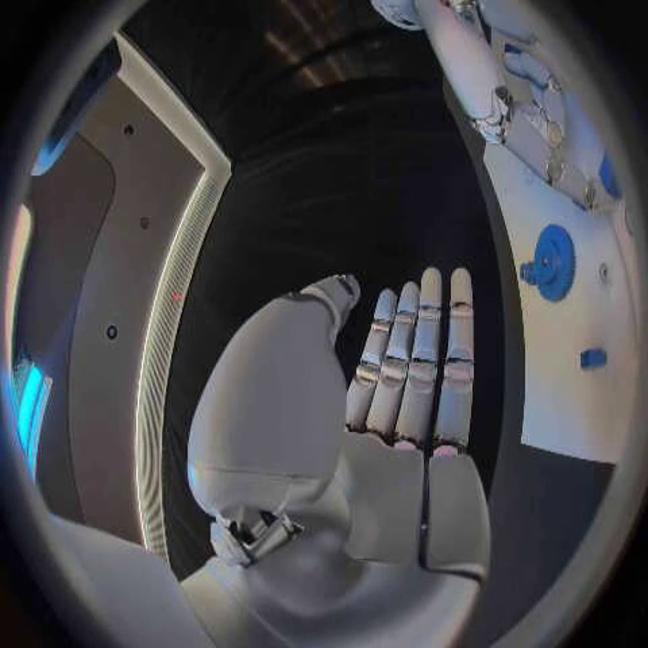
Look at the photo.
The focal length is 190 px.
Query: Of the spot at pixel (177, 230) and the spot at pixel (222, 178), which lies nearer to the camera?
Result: The spot at pixel (177, 230).
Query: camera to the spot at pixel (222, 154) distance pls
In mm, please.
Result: 1090 mm.
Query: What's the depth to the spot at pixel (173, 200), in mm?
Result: 856 mm.
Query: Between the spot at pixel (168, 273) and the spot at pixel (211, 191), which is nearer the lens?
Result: The spot at pixel (168, 273).
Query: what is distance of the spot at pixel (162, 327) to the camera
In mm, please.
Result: 836 mm.
